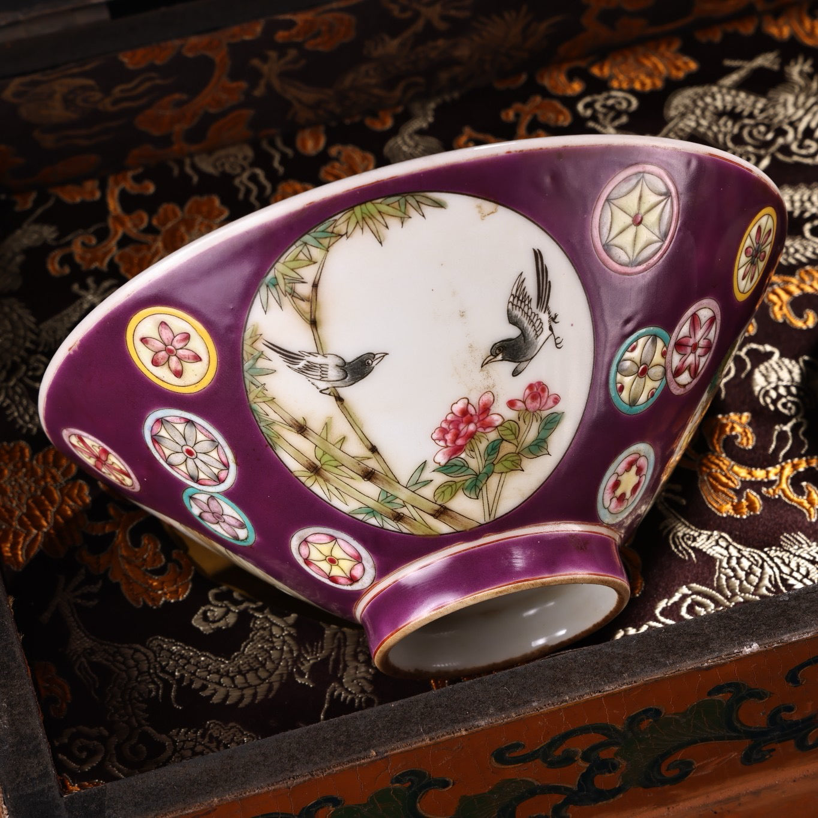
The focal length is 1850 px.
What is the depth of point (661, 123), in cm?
47.6
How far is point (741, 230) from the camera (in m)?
0.34
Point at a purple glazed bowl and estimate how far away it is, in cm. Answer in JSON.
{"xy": [429, 383], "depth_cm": 32.7}
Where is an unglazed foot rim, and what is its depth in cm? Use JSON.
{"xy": [516, 653], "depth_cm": 37.7}
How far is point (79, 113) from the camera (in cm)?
46.0
